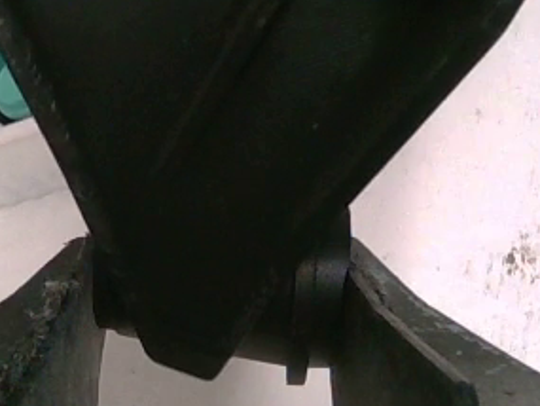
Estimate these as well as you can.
Input: Distance from camera to pixel (74, 120): does it exceed 6.9 centimeters?
(A) Yes (B) No
Output: (A)
Input: camera-to-pixel (25, 110) minus camera-to-pixel (177, 33)?
(A) 36.6 centimeters (B) 58.9 centimeters (C) 22.7 centimeters
Output: (C)
Input: how far away is pixel (427, 342) from the camera in this shot
(A) 4.8 centimeters (B) 38.6 centimeters (C) 9.7 centimeters (D) 19.3 centimeters
Output: (C)
Input: What's the range from the camera to pixel (364, 310)?
(A) 114.4 centimeters (B) 52.8 centimeters (C) 11.2 centimeters (D) 24.4 centimeters
Output: (C)
Input: Which of pixel (12, 277) and pixel (514, 207) is at the greater distance from the camera?
(A) pixel (514, 207) (B) pixel (12, 277)
Output: (B)
